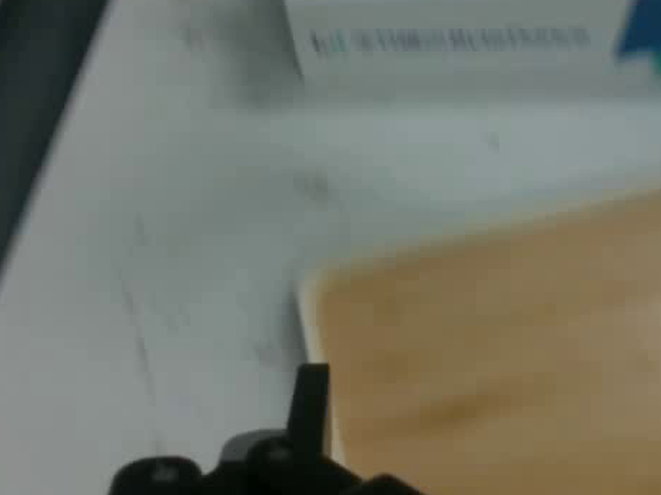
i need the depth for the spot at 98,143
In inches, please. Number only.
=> 20.2
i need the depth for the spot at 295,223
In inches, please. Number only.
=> 19.0
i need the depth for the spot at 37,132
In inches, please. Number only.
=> 33.7
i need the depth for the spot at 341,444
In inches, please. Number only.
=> 17.1
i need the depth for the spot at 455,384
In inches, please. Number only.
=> 17.3
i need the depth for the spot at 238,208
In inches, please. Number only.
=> 19.3
